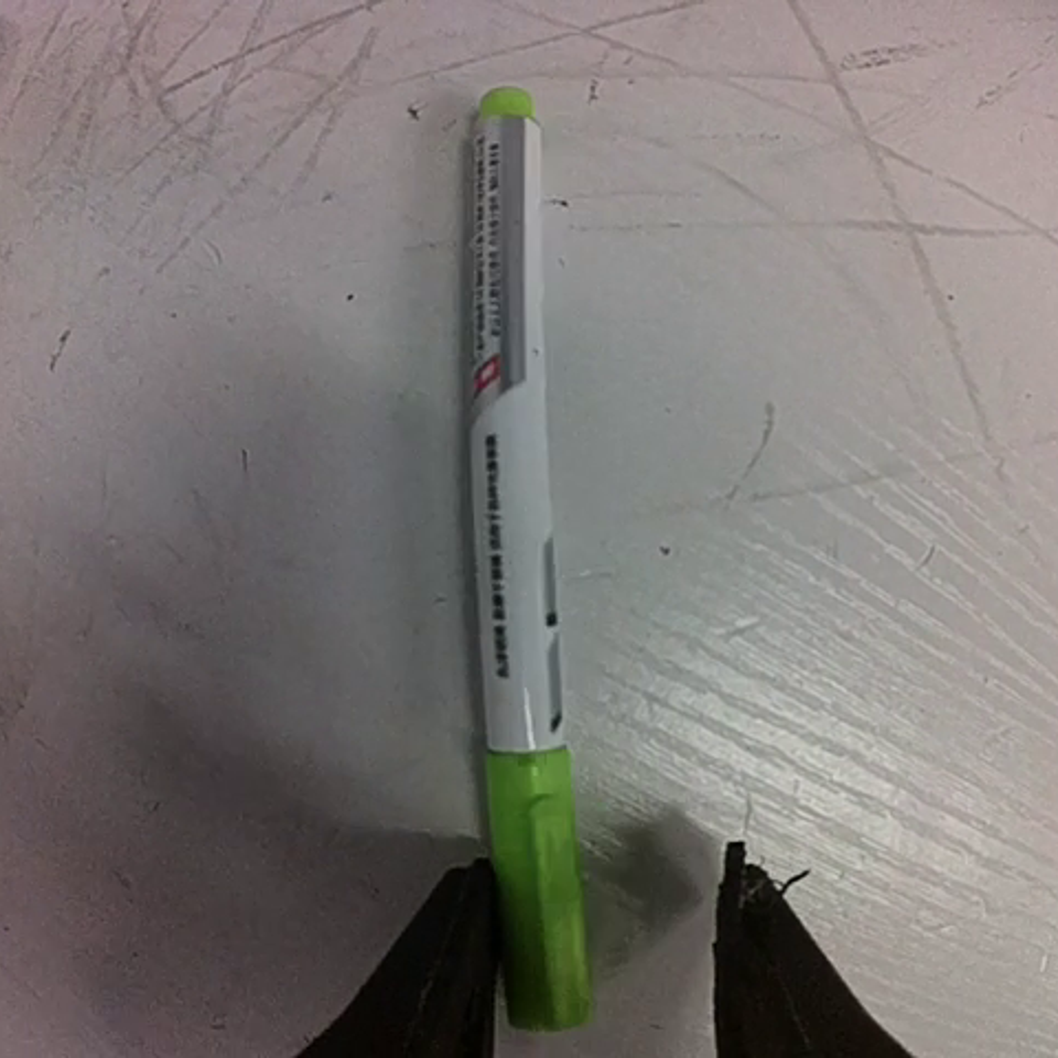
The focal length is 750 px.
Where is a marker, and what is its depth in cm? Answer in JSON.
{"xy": [512, 505], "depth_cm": 10.4}
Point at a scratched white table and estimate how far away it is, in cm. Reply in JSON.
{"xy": [920, 554], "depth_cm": 11.3}
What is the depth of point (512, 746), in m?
0.10
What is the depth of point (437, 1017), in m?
0.07
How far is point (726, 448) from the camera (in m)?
0.11
